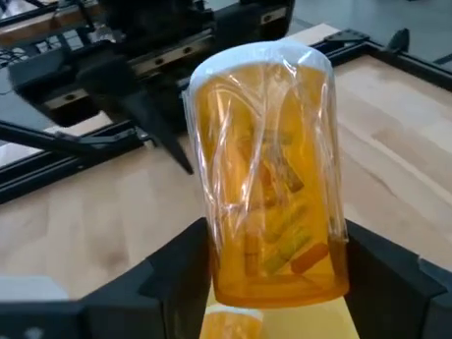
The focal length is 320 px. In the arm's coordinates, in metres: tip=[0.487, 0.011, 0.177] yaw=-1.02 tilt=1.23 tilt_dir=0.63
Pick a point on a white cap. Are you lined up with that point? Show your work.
White cap: pixel (254, 56)
Going straight down, the gripper lands at: (279, 230)
Error right in the image ≈ 0.003 m
Error up in the image ≈ 0.019 m
Image right, in the arm's axes = (cos(yaw), sin(yaw)) = (cos(-1.02), sin(-1.02)) = (0.523, -0.852)
Image up, in the arm's axes = (-sin(yaw), cos(yaw)) = (0.852, 0.523)
Move = error right × image right + error up × image up = 0.003 × (0.523, -0.852) + 0.019 × (0.852, 0.523) = (0.018, 0.007) m
Goal = tip + move = (0.487, 0.011) + (0.018, 0.007) = (0.505, 0.018) m
Length of the move = √(0.018² + 0.007²) = 0.019 m
Lined up (within 0.02 m)? 0.019 < 0.02, so yes
